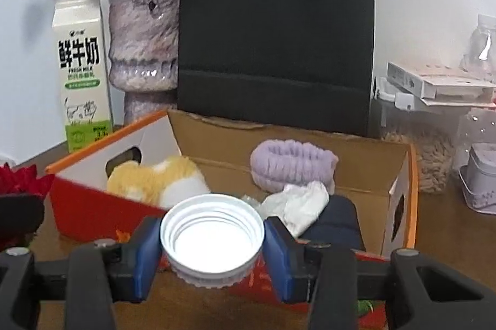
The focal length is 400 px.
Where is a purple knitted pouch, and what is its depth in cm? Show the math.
Position in the image: (279, 162)
Endpoints: (250, 164), (335, 167)
Size in pixels = sqrt((335 - 250)^2 + (167 - 164)^2) = 85 px
True size: about 9.6 cm
Distance from the camera = focal length * true size / size in pixels = 400 * 9.6 / 85 = 45.2 cm
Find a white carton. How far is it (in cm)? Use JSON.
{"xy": [76, 24], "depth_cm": 53.4}
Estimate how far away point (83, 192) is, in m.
0.342
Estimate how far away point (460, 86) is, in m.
0.363
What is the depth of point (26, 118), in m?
0.879
